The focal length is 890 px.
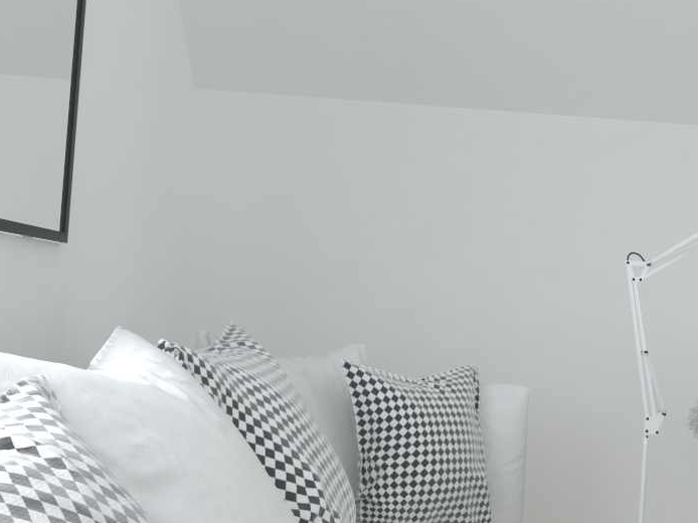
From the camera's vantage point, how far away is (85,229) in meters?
1.98

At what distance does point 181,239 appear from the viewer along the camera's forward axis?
2.95 m

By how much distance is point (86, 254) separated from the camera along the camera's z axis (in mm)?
1997

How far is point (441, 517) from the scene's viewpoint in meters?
1.99

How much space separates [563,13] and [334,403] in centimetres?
138

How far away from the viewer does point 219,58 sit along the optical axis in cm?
288

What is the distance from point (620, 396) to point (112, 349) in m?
2.10

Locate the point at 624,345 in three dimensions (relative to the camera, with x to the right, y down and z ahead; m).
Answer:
(0.92, 0.28, 2.92)

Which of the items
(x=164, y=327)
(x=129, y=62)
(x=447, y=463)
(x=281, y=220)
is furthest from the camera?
(x=281, y=220)

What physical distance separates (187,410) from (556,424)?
2108 millimetres

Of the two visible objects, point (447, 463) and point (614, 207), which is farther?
point (614, 207)

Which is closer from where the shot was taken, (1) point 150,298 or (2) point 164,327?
(1) point 150,298

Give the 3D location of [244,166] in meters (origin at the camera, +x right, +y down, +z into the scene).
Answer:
(-0.34, -0.31, 2.98)

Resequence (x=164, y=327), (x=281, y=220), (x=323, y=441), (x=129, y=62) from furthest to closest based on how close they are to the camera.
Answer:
(x=281, y=220), (x=164, y=327), (x=129, y=62), (x=323, y=441)

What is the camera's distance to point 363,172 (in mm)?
2969

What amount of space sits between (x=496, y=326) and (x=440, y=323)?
188 millimetres

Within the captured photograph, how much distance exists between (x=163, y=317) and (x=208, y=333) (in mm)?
1025

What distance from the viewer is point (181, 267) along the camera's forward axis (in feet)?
9.75

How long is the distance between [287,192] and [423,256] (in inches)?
19.7

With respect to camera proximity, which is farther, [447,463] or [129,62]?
[129,62]

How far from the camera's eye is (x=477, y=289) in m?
2.94

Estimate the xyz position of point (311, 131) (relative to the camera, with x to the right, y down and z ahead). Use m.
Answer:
(-0.12, -0.43, 2.98)

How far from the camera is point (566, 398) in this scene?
9.58ft
